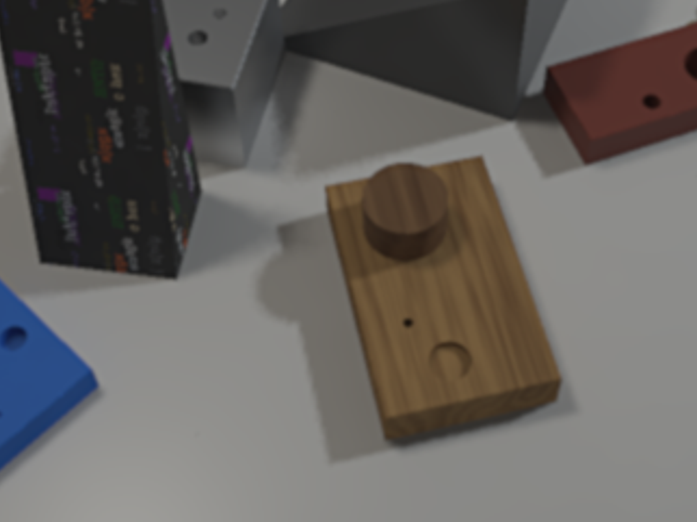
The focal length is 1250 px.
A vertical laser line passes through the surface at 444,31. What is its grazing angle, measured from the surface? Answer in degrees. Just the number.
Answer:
0
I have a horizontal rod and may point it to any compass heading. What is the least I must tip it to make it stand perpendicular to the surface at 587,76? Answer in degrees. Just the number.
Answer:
90
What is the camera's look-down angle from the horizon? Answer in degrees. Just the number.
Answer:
58
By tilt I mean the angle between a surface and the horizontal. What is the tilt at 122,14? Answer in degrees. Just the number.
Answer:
75
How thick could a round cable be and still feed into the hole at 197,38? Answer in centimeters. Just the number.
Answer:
0.9
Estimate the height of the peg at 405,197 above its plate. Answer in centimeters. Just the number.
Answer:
2.0
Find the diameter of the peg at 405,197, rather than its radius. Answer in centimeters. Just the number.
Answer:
3.4
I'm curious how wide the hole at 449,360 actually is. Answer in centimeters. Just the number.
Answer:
1.6
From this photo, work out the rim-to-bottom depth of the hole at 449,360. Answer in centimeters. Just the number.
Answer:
0.3
